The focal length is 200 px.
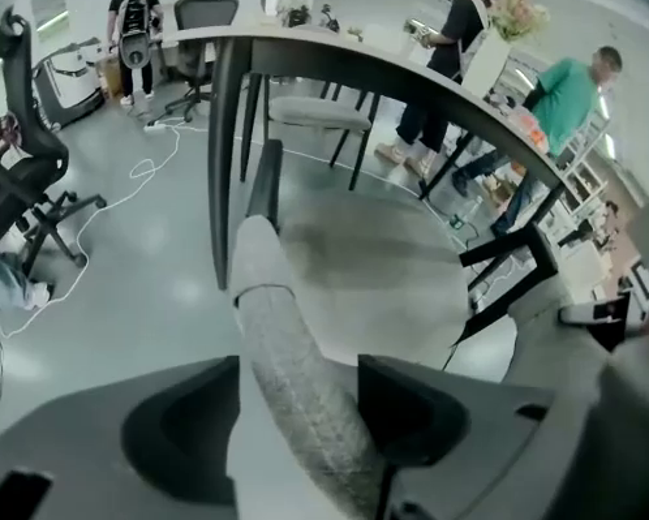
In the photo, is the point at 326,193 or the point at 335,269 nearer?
the point at 335,269

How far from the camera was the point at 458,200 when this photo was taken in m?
1.532

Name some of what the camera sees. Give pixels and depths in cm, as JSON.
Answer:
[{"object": "floor", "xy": [136, 306], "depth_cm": 54.7}]

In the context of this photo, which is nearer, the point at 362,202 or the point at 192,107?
the point at 362,202

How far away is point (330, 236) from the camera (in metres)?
0.357

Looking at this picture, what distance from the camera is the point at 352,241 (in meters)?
0.364

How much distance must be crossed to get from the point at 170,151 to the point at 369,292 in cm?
153.0

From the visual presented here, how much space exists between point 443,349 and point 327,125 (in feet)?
2.594

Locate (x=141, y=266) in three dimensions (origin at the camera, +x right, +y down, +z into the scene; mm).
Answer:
(-765, 27, 621)

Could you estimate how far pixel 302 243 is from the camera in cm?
33.5

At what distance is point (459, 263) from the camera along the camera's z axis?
42.2 cm

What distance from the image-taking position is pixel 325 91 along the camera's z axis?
4.393 ft

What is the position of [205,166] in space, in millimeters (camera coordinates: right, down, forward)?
(-713, -582, 998)

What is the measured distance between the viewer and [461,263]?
44.5cm

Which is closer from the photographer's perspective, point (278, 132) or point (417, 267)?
point (417, 267)

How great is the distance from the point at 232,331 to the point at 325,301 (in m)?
0.496

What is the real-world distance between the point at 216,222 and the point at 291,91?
266.7 cm

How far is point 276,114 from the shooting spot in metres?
0.623
